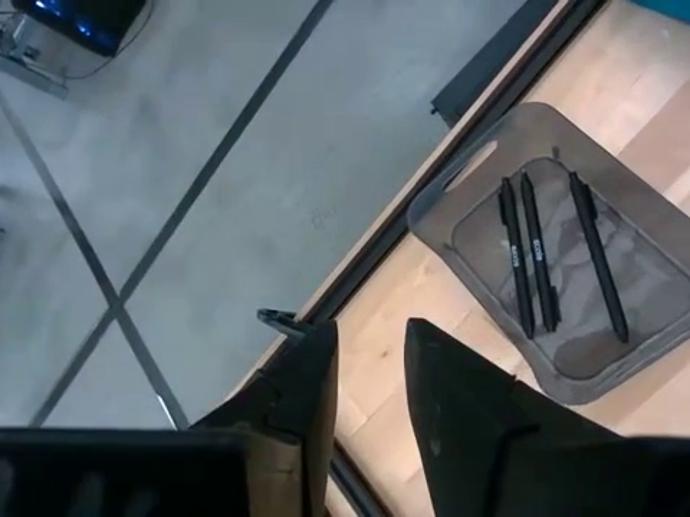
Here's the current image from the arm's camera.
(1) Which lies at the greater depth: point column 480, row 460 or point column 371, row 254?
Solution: Point column 371, row 254
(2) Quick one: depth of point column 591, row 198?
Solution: 40.0 centimeters
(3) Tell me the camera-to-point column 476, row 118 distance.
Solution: 45.7 centimeters
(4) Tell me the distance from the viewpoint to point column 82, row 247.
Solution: 223.2 centimeters
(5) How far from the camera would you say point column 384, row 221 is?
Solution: 47.8 centimeters
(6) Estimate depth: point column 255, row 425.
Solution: 6.0 centimeters
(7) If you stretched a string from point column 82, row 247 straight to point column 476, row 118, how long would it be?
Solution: 227.6 centimeters
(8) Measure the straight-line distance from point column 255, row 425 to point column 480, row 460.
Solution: 3.1 centimeters
